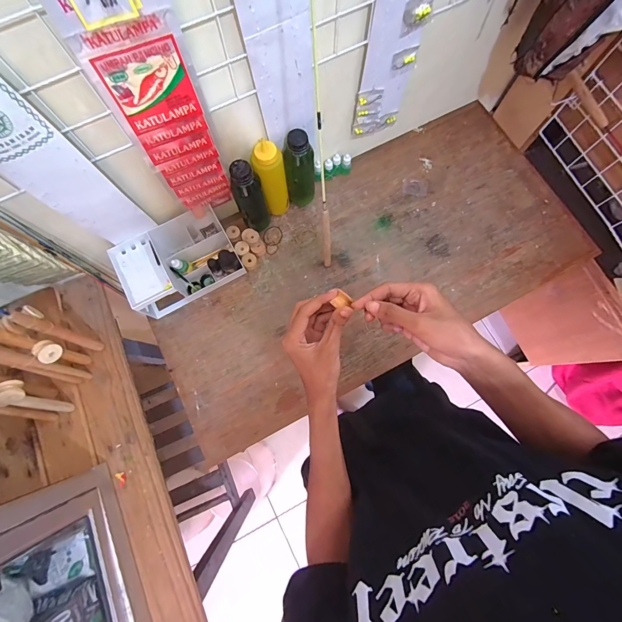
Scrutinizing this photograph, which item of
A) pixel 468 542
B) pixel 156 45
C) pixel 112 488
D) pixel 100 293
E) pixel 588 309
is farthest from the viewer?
pixel 588 309

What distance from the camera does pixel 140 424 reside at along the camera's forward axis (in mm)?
585

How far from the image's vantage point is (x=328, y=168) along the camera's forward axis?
74.4 cm

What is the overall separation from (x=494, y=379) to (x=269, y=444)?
115.5cm

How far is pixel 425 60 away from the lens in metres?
0.615

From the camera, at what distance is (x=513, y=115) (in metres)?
0.825

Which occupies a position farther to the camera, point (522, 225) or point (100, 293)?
point (522, 225)

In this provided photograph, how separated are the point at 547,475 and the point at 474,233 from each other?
594 millimetres

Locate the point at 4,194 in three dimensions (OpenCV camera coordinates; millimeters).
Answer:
(-455, -173, 470)

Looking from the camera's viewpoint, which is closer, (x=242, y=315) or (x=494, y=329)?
(x=242, y=315)

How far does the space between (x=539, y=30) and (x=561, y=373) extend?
1292mm

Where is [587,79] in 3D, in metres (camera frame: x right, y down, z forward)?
(0.561, -0.470, 0.642)

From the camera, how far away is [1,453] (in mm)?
576

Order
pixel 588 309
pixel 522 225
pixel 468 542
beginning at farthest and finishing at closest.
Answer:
pixel 588 309 → pixel 522 225 → pixel 468 542

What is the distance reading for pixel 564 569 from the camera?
0.211 m

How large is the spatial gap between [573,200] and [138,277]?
1.047m

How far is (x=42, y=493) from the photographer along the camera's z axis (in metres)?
0.454

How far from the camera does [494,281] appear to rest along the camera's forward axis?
711 mm

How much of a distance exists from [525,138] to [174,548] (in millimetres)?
1213

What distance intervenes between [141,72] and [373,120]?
0.448m

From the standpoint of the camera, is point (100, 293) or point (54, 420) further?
point (100, 293)

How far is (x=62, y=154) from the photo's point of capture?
41.3cm

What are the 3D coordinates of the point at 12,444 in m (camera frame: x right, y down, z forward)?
(-0.547, 0.244, 0.578)
